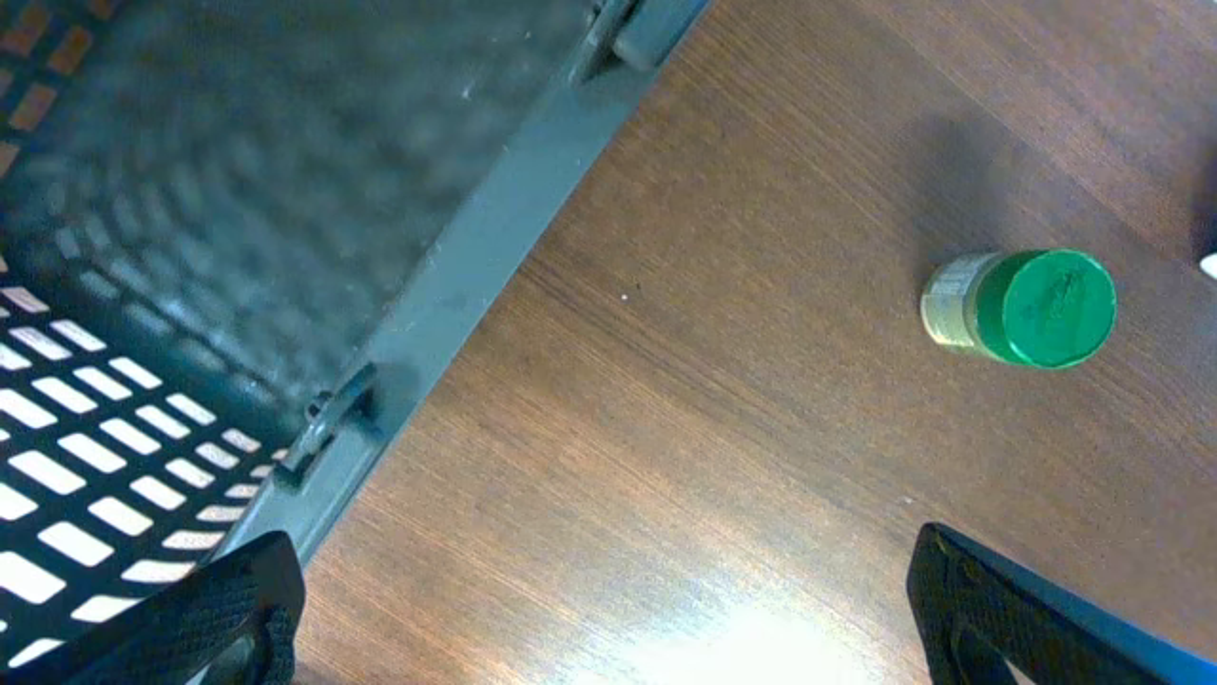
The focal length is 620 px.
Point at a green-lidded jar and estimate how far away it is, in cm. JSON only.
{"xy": [1016, 307], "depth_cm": 33.7}
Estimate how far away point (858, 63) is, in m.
0.403
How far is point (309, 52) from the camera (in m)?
0.350
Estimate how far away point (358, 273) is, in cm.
36.4
